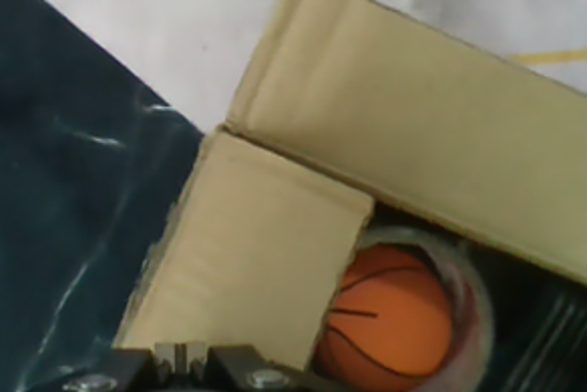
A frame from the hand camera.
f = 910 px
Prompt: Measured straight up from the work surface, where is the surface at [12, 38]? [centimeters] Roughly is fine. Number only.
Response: 0

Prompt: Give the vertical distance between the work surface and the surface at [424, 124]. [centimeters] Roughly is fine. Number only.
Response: 15

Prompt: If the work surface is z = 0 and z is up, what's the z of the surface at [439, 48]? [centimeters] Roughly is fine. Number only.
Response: 16

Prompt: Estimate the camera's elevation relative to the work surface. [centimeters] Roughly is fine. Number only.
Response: 42

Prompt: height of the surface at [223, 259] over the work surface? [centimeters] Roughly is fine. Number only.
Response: 14

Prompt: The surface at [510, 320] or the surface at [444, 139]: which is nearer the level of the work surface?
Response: surface at [510, 320]

